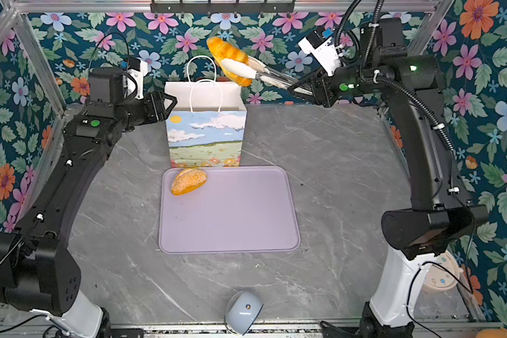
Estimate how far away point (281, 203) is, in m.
1.02
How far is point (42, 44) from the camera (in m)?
1.07
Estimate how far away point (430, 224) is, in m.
0.47
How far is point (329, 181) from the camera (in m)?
1.04
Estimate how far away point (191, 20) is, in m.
1.01
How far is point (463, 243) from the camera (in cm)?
90.8
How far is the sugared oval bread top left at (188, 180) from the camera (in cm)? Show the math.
Endpoints: (171, 189), (205, 172)
Real size ≈ 11.4 cm
Size in pixels = sqrt((205 - 171)^2 + (189 - 172)^2) = 38 px
Focal length ≈ 340 px
Depth = focal length * real size / size in pixels = 340 * 11.4 / 38 = 102.0 cm
